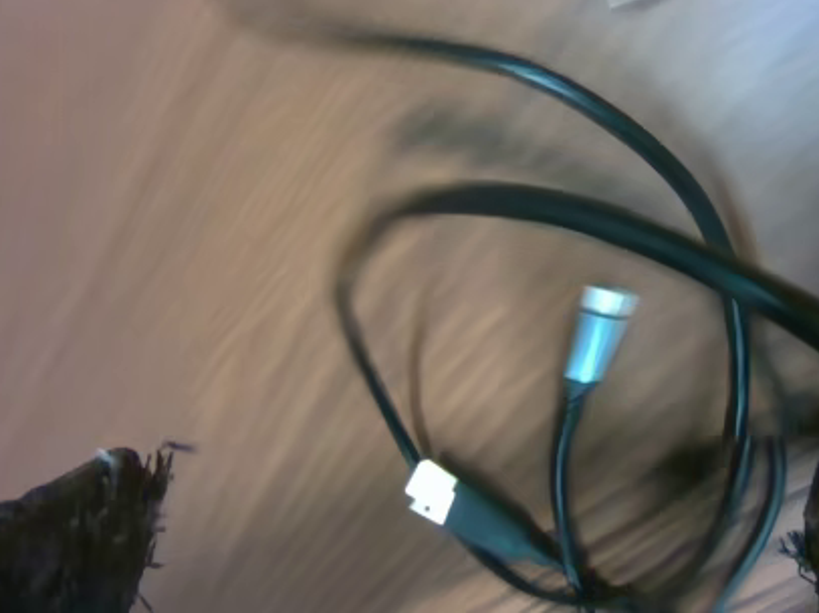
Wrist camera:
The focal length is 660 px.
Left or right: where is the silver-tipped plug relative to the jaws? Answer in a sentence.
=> In this image, the silver-tipped plug sits on the gripper's right.
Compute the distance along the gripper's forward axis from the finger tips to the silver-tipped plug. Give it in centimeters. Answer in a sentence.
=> In the pointing direction, the distance still to close between the jaws and the silver-tipped plug is 9.4 centimetres.
